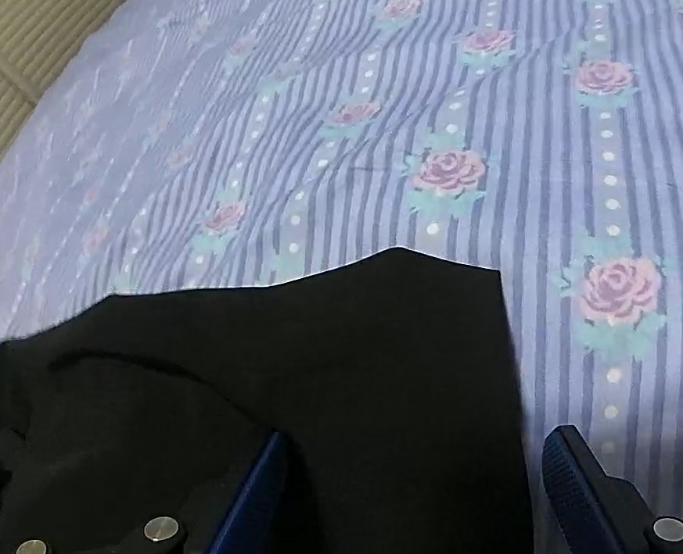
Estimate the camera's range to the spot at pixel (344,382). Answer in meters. 0.124 m, roughly.
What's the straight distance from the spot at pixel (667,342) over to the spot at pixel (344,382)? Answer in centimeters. Around 8.2 cm.
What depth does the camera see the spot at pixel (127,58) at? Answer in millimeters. The camera is 445 mm from the spot at pixel (127,58).
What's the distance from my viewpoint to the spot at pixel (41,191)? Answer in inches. That's 14.7 in.
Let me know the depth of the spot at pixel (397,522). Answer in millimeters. Looks like 101 mm.
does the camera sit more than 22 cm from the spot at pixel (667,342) no
